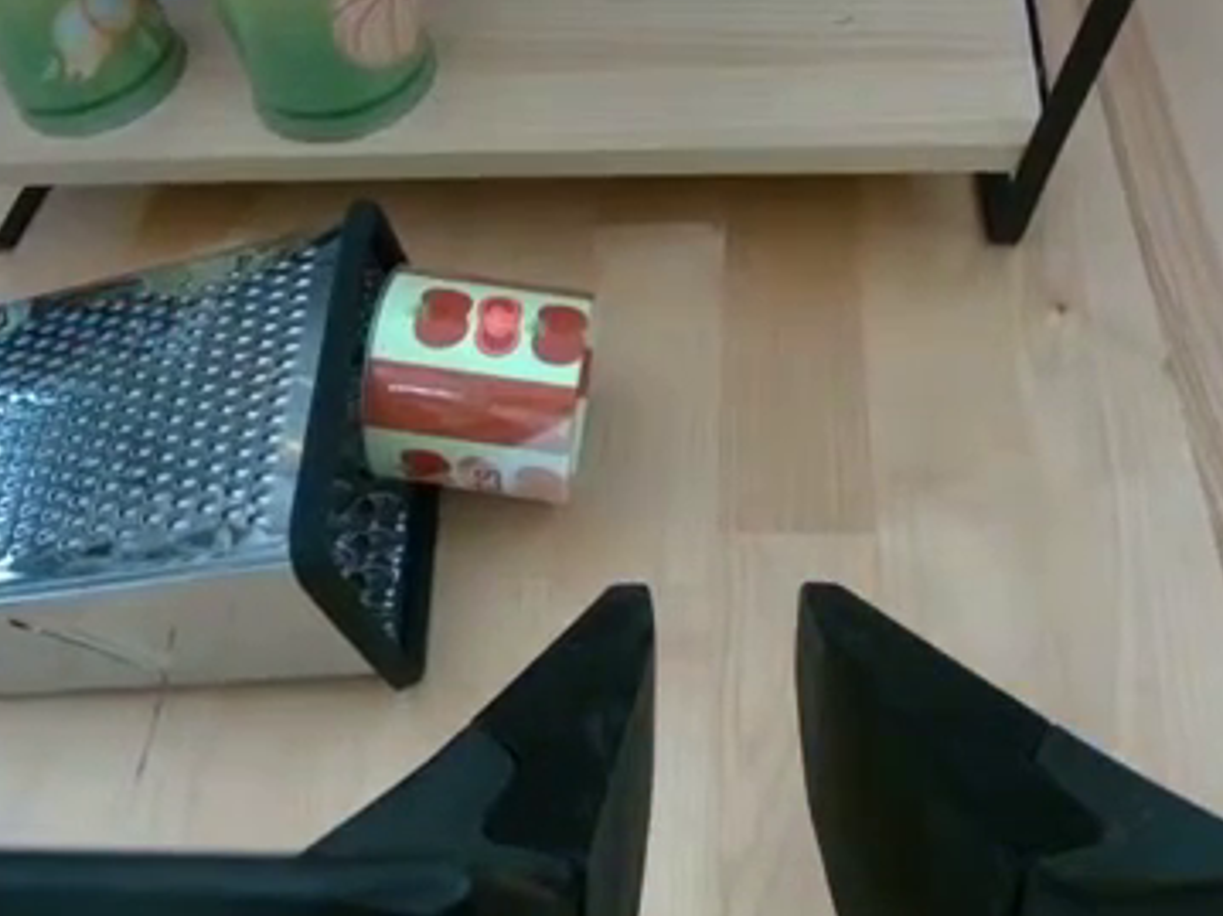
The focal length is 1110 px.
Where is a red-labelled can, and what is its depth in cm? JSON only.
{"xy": [485, 386], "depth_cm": 29.7}
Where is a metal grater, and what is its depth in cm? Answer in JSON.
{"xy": [28, 475], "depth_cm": 29.4}
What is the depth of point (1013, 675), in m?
0.294
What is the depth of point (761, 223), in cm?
40.3
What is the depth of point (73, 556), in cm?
27.4
